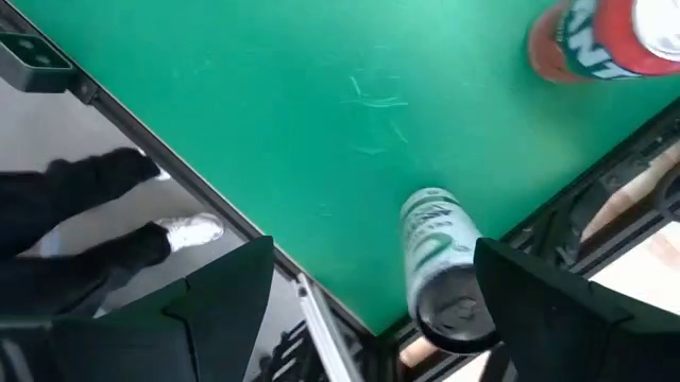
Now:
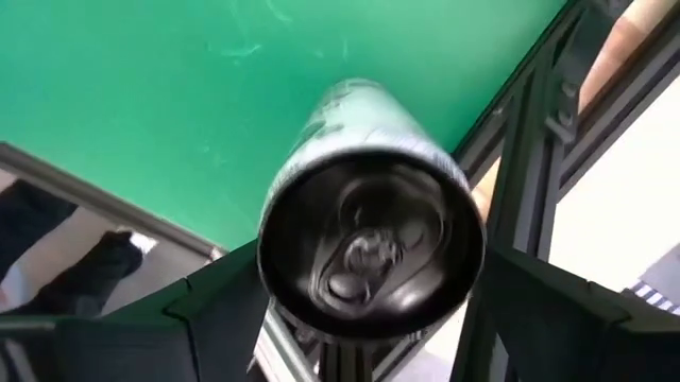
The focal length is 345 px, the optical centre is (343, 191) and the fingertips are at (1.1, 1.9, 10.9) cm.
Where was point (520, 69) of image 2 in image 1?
[545, 206]
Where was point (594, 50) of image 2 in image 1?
[595, 210]
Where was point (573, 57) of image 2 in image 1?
[582, 210]
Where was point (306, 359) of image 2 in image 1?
[355, 365]
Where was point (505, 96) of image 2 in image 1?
[532, 221]
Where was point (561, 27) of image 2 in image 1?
[579, 186]
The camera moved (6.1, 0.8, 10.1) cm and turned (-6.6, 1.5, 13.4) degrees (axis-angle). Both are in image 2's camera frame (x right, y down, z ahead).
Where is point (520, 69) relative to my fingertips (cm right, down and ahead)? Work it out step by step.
Same point in image 1: (545, 206)
Lens distortion: small
With the camera's turn undone = (545, 206) rotated by (6.6, -1.5, -13.4) degrees = (528, 121)
Shift in y = 121 - 69 = 52 px
Pixels from centre = 121 - 191 = -70 px
Depth = (focal length * move down - pixels from centre * move ahead) / shift = (345 * 0.8 - (-70) * 10.1) / 52 = (276 - (-707)) / 52 = 983 / 52 = 18.9 cm
Right of the camera: about 9.8 cm
Down from the camera: about -6.8 cm
Offset = (right, down, depth) - fingertips = (9.8, -6.8, 18.9) - (1.1, 1.9, 10.9) = (8.7, -8.7, 8.0) cm
Between the fingers? no
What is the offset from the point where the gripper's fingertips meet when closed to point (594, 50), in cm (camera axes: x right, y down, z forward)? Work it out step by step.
Same point in image 1: (595, 210)
Lens distortion: small
With the camera's turn undone = (595, 210) rotated by (6.6, -1.5, -13.4) degrees = (577, 113)
Shift in y = 113 - 50 = 63 px
Pixels from centre = 113 - 191 = -78 px
Depth = (focal length * move down - pixels from centre * move ahead) / shift = (345 * 0.8 - (-78) * 10.1) / 63 = (276 - (-787.8)) / 63 = 1063.8 / 63 = 16.9 cm
Right of the camera: about 12.5 cm
Down from the camera: about -7.0 cm
Offset = (right, down, depth) - fingertips = (12.5, -7.0, 16.9) - (1.1, 1.9, 10.9) = (11.4, -8.9, 6.0) cm
Between the fingers? no
